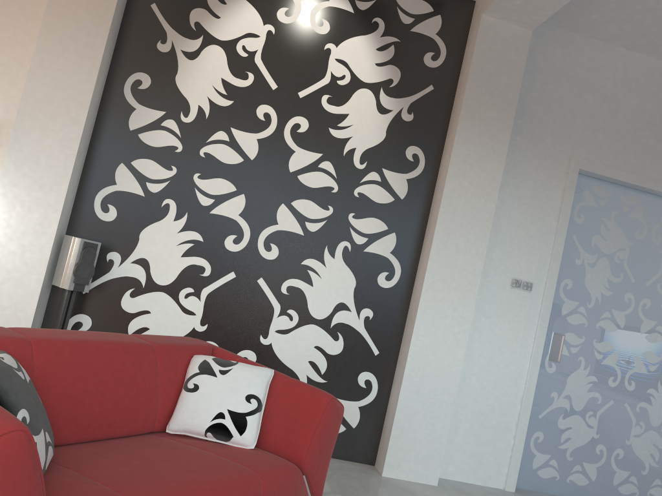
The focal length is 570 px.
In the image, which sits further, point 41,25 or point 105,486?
point 41,25

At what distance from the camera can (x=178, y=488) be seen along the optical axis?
6.22ft

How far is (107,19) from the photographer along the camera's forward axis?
12.0 feet

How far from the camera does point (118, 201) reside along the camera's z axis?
3.84m

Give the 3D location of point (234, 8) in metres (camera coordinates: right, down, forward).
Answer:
(-0.67, -1.67, 4.01)

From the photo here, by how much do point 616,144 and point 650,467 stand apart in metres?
2.55

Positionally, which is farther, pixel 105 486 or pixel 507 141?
pixel 507 141

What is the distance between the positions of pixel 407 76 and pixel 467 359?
2.12 meters

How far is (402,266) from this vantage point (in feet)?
13.6

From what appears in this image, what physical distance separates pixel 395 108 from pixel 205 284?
1854mm

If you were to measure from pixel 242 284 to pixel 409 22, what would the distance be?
2.26 m

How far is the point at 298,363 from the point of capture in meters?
4.00

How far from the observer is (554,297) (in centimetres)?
443

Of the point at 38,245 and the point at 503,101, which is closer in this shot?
the point at 38,245

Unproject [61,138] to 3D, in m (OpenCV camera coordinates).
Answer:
(-1.70, -0.69, 3.60)

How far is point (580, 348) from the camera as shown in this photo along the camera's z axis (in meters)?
4.45

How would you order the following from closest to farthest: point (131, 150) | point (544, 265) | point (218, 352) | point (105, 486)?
point (105, 486)
point (218, 352)
point (131, 150)
point (544, 265)

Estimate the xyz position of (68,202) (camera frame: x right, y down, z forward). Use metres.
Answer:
(-1.68, -0.29, 3.68)

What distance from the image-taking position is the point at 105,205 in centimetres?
382

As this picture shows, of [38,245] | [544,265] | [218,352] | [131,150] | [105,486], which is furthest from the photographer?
[544,265]

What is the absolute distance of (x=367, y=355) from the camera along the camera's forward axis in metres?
4.08

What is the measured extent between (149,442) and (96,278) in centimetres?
175

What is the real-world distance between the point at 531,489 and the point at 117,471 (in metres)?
3.47
